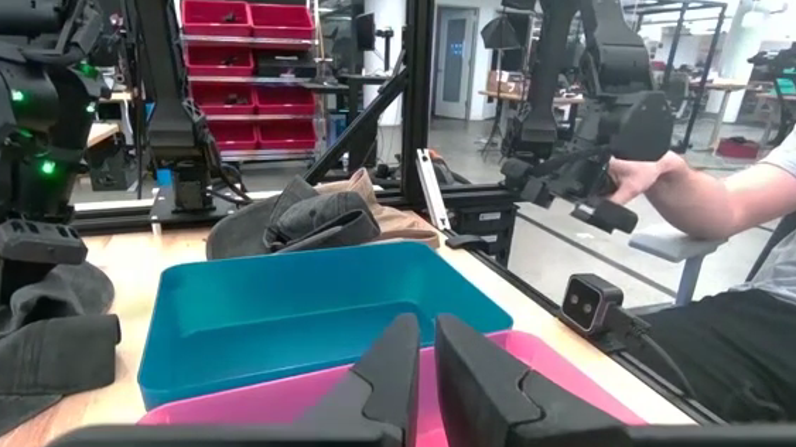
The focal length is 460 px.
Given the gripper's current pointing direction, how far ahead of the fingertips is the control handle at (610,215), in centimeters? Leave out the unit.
35.4
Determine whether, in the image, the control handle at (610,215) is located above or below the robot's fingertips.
above
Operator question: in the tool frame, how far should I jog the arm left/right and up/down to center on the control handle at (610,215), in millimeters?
215 to the right and 63 down
